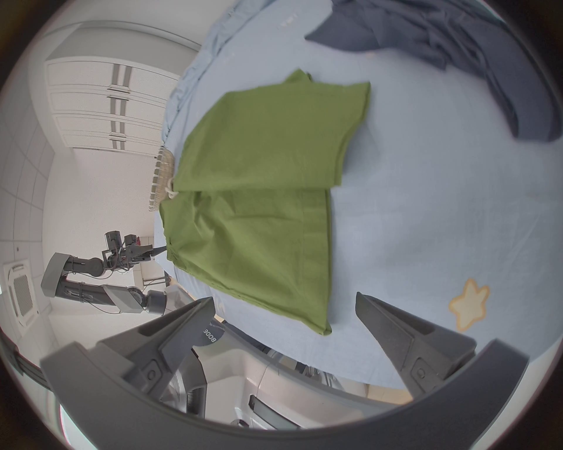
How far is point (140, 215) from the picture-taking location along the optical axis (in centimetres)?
249.7

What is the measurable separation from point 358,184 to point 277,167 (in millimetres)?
71

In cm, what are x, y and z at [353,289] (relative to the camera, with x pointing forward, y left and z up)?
(11.0, -5.9, -5.1)

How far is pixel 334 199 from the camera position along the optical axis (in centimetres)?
12.2

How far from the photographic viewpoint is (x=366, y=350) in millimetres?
96

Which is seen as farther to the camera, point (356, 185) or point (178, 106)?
point (178, 106)

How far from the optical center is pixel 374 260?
3.95 inches

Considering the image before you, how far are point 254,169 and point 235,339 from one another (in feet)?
0.908

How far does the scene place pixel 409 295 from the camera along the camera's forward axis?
0.082 m

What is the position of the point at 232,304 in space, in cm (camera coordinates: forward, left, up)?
(22.1, 7.8, -12.7)

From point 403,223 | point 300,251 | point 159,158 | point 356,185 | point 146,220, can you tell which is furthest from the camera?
point 146,220

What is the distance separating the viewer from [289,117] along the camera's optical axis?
0.137 metres

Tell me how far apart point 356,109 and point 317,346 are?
0.219 meters

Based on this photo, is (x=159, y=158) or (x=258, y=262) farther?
(x=159, y=158)

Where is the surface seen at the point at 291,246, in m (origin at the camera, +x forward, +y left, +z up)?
(0.142, -0.010, -0.020)

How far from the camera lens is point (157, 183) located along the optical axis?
0.412m

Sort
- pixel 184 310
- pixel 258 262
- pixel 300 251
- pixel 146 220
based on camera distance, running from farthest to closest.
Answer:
pixel 146 220
pixel 258 262
pixel 300 251
pixel 184 310

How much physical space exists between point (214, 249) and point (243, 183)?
10.9 cm

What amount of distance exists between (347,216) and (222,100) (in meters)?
0.266

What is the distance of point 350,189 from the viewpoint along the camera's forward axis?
0.370ft

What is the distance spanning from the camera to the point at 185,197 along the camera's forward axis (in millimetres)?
263

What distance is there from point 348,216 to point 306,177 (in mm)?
45

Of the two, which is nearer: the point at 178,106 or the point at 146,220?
the point at 178,106
